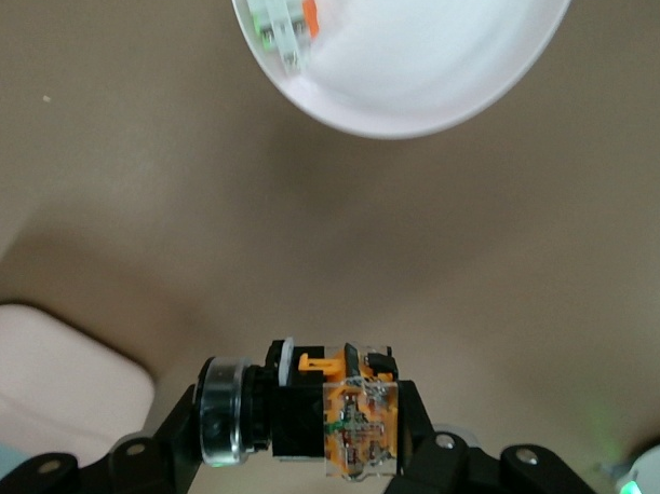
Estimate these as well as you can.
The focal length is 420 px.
Along the camera's viewing axis, the switch near (320,411) is 13.1 centimetres out.
Along the camera's viewing axis, the surface at (656,366) is 41.0 centimetres out.
Along the camera's viewing axis, the surface at (644,449) is 49.3 centimetres out.
Along the camera's viewing axis, the surface at (130,248) is 37.2 centimetres out.
Along the camera's viewing axis, the surface at (620,66) is 25.4 centimetres out.
